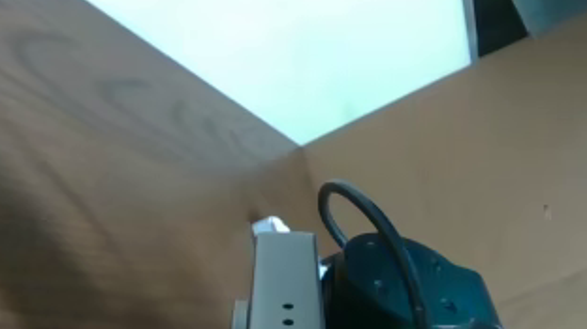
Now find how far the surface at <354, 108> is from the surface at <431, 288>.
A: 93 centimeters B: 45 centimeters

A

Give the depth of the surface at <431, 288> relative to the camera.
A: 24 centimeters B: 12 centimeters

A

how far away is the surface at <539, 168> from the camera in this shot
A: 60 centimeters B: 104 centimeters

B

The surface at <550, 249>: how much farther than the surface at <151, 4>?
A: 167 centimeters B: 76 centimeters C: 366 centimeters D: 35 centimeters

D

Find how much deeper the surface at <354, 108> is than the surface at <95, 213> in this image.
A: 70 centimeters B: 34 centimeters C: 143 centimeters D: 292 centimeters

A

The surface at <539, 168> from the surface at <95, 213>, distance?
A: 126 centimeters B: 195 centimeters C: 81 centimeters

C

